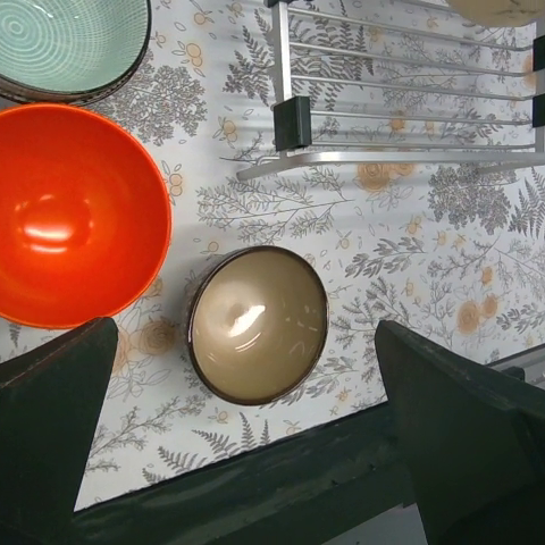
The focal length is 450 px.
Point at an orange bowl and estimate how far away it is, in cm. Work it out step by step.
Position in the image: (51, 212)
Endpoints: (50, 105), (50, 327)
Size in the image = 327 - 105 = 222 px
Actual size ≈ 11.0 cm
Depth = focal length × actual size / size in the image = 450 × 11.0 / 222 = 22.3 cm
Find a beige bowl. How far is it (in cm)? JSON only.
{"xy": [259, 307], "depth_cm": 35.8}
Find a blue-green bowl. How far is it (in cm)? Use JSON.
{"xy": [72, 51], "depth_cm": 25.9}
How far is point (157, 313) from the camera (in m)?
0.333
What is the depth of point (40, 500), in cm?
9.8
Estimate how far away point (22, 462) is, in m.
0.090
